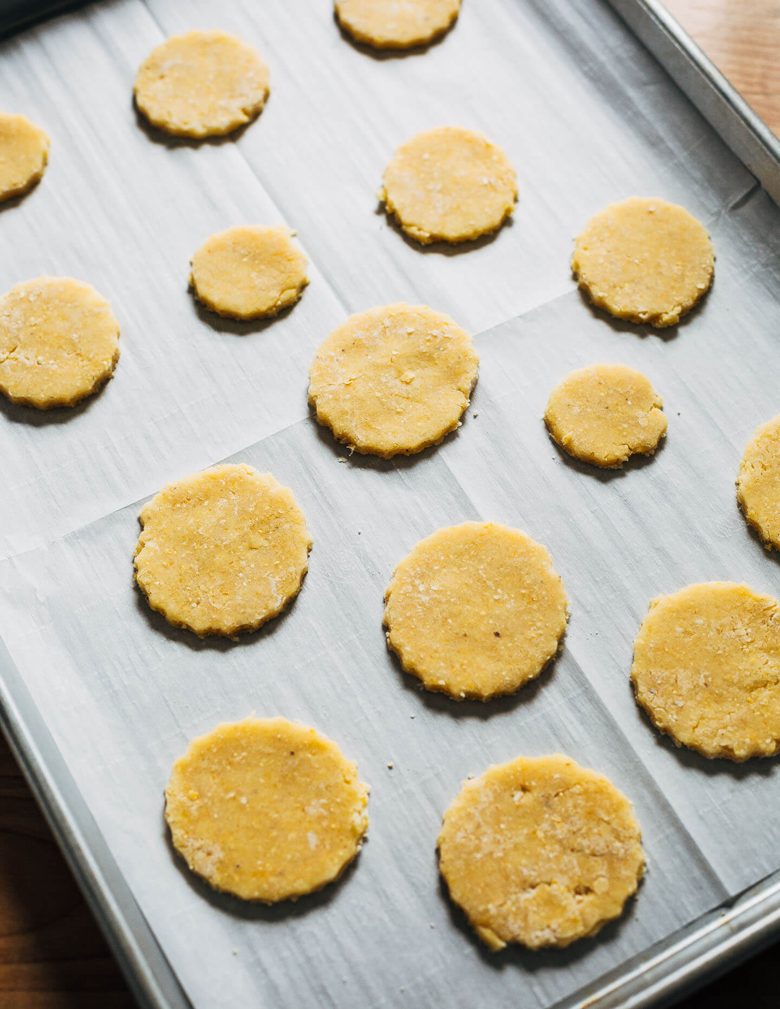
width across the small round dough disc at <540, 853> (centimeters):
6.0
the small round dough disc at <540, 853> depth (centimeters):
40.5
